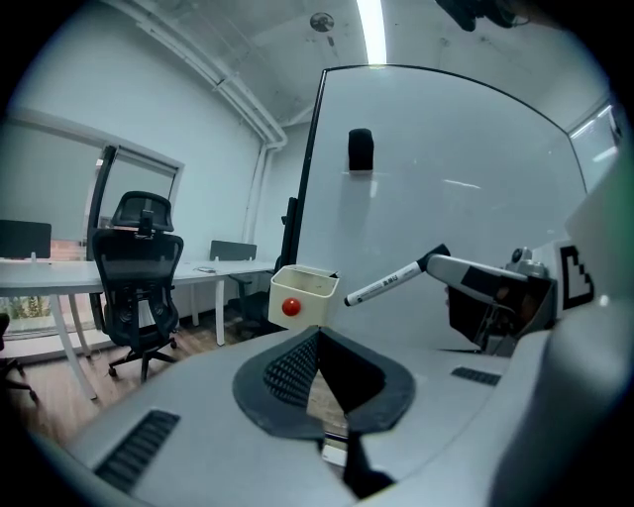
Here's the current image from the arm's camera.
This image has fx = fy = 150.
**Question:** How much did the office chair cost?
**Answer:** The price of the office chair cannot be determined from the photo.

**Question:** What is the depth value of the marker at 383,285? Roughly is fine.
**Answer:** approximately 0.16m

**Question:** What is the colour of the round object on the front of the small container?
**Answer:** The round object is red.

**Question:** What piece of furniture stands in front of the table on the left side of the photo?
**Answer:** A black office chair.

